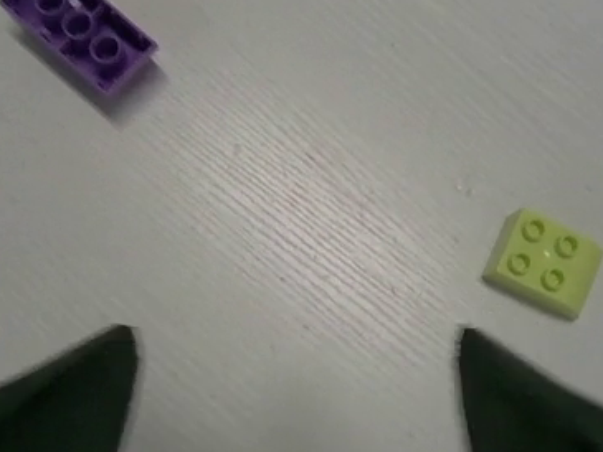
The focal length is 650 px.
(1) Direction check: does moving the lime green brick at (544, 261) to the small purple brick at (52, 0) mean going left or right in the image?
Solution: left
(2) can you tell me if the lime green brick at (544, 261) is down or up from the small purple brick at (52, 0) in the picture?
Solution: down
